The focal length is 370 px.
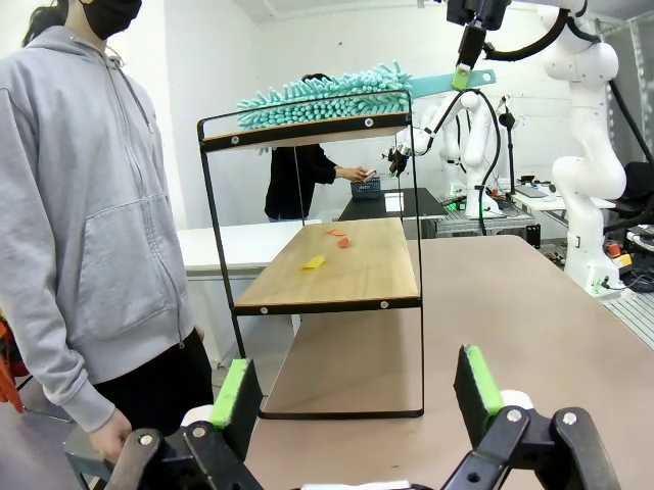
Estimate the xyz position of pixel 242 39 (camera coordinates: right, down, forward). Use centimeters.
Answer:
(-77.6, -193.8, 294.8)

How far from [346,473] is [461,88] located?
53.6cm

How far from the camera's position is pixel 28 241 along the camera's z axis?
36.2 centimetres

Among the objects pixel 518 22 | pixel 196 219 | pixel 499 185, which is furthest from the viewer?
pixel 518 22

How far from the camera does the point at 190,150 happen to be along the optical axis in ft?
6.659

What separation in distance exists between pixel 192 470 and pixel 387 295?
30.3 cm

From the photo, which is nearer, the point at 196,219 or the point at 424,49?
the point at 196,219

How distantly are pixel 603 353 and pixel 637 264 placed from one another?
83.5cm

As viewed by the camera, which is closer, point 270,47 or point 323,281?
point 323,281

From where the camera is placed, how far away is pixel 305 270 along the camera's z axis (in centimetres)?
47.7

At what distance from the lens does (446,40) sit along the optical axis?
3209 millimetres

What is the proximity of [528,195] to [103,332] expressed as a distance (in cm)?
241.8

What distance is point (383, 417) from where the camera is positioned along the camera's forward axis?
0.415 m

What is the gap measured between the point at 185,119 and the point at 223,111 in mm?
627

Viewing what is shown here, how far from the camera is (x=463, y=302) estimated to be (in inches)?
27.11

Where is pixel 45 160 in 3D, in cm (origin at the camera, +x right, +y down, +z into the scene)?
(-38.9, -12.4, 39.5)

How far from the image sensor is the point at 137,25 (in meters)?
1.625

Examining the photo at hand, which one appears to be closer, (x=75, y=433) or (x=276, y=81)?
(x=75, y=433)

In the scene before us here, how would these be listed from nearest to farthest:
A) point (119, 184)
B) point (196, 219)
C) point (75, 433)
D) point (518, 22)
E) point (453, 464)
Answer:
point (453, 464) → point (119, 184) → point (75, 433) → point (196, 219) → point (518, 22)

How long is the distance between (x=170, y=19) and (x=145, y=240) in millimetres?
1858

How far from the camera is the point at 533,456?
3.21 inches

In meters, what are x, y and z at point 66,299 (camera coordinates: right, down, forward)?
(-0.378, 0.071, 0.441)

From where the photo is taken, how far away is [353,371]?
0.522 metres
